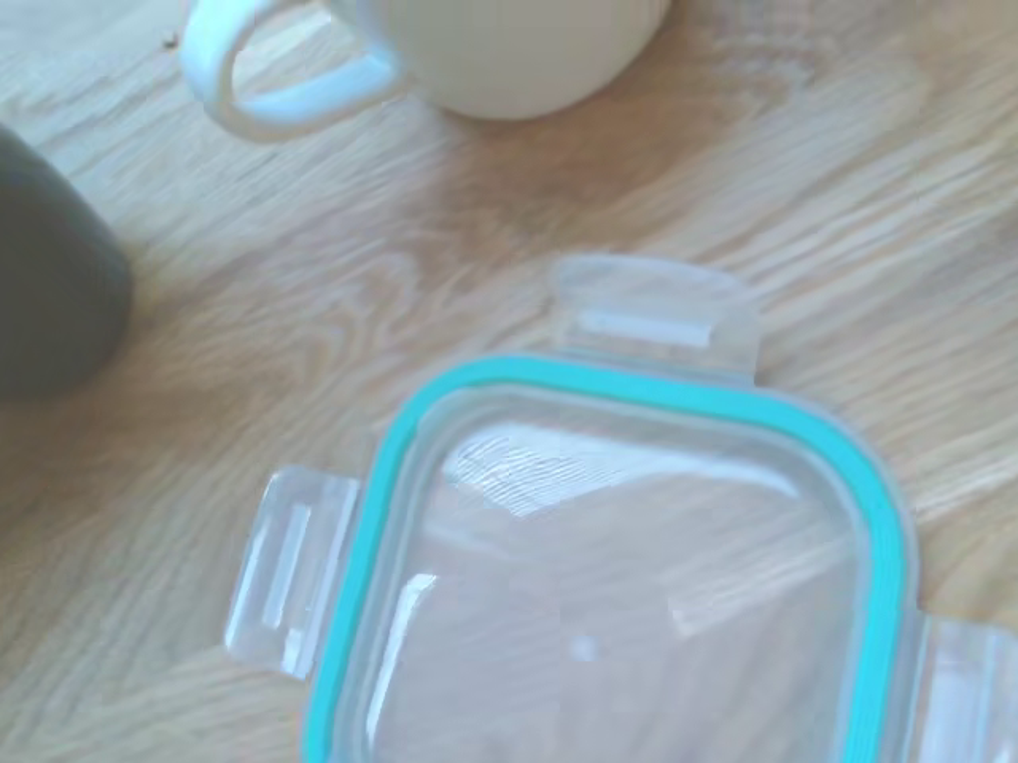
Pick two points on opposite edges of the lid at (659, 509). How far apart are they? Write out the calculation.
True size ≈ 15.9 cm
Opposite edges: (264, 509), (897, 509)
Apparent size = 897 - 264 = 633 px
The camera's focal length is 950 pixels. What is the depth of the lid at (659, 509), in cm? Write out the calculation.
Distance from the camera = focal length · true size / apparent size = 950 · 15.9 / 633 = 23.9 cm
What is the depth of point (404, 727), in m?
0.23
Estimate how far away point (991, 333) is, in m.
0.21
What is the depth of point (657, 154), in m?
0.25
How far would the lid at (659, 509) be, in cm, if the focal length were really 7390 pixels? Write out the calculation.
Distance from the camera = focal length · true size / apparent size = 7390 · 15.9 / 633 = 185.6 cm
